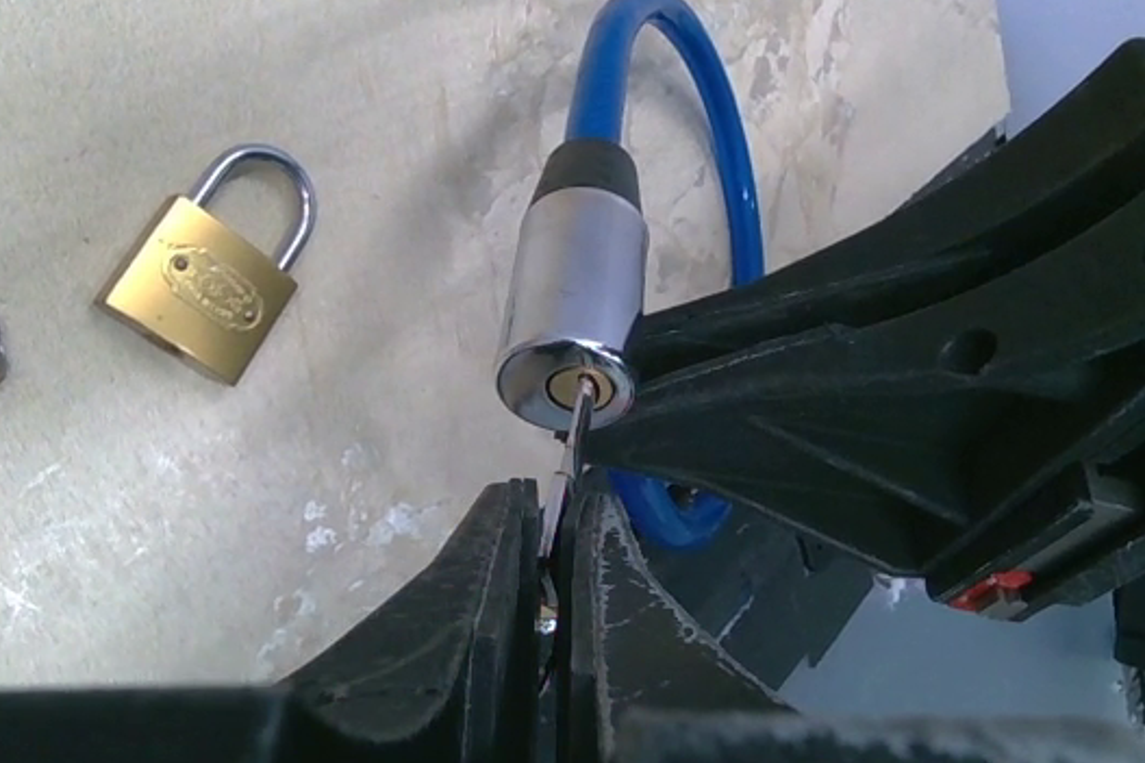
**Question:** how wide would u say the small brass padlock is
**Answer:** Close to 35 mm.

**Question:** From this vantage point, how far off is the small brass padlock?
**Answer:** Somewhere near 218 mm.

